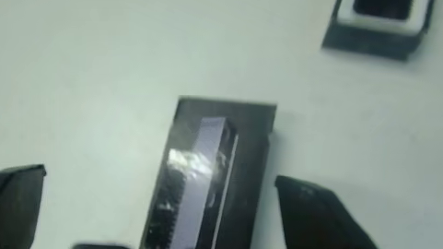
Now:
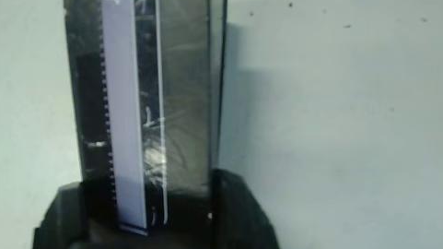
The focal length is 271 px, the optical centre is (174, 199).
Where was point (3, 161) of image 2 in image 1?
[219, 6]
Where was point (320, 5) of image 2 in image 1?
out of view
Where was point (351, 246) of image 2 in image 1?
out of view
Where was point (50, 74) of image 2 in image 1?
out of view
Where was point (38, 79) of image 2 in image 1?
out of view
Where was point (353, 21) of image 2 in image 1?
out of view
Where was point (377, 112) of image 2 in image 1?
out of view
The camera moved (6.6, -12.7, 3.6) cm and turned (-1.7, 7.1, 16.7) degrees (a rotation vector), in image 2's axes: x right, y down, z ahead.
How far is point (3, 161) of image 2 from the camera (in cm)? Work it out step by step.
In image 1: (219, 6)
Lens distortion: small
Corrected for the turn = (219, 6) rotated by (1.7, -7.1, -16.7) degrees = (127, -6)
Disparity in y = -6 - 161 = -167 px
Pixels from centre = -6 - 199 = -205 px
Depth = (focal length × move down - pixels from centre × move ahead) / disparity = (271 × (-12.7) - (-205) × 3.6) / (-167) = (-3441.7 - (-738)) / (-167) = -2703.7 / (-167) = 16.2 cm
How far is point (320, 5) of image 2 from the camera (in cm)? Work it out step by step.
In image 1: out of view, so can't triangulate
Depth ≈ 14.1 cm
